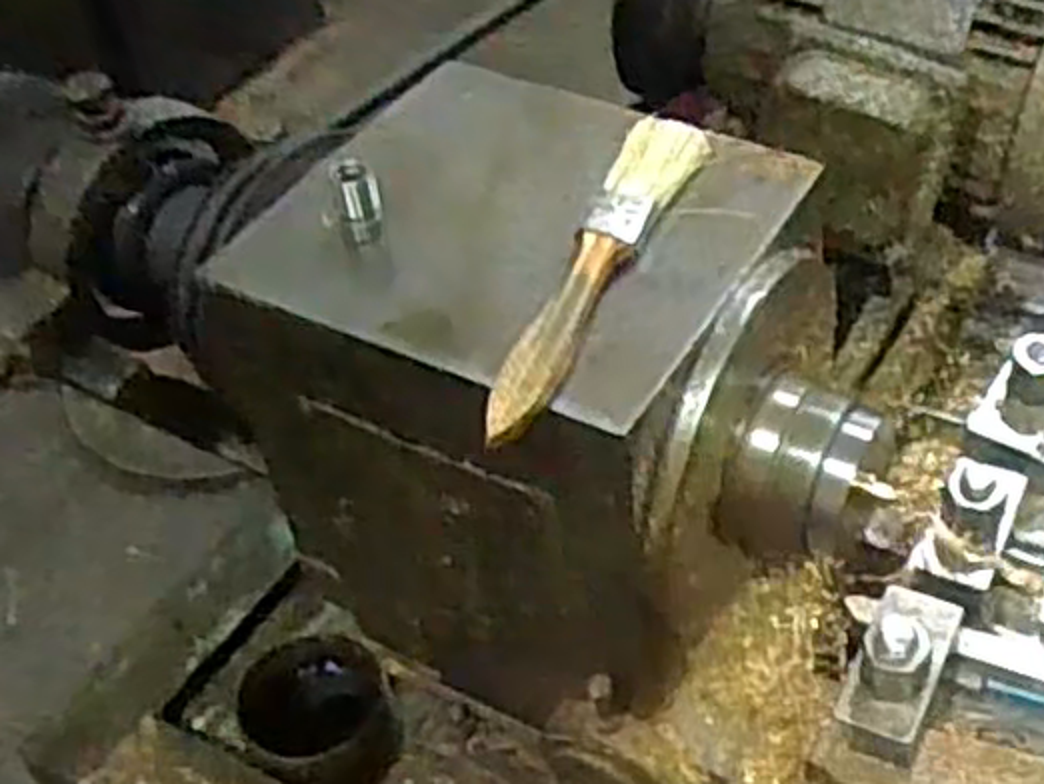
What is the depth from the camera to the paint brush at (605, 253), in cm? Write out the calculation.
Edge pixels: (690, 123), (484, 441)
True size across the line of sight ≈ 12.5 cm
Size in pixels = √((690 - 484)² + (441 - 123)²) = 379 px
Focal length ≈ 1290 px
Depth = focal length × true size / size in pixels = 1290 × 12.5 / 379 = 42.5 cm
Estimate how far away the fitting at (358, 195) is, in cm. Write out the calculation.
Edge pixels: (352, 157), (366, 244)
True size across the line of sight ≈ 3.0 cm
Size in pixels = √((366 - 352)² + (244 - 157)²) = 88 px
Depth = focal length × true size / size in pixels = 1290 × 3.0 / 88 = 44.0 cm
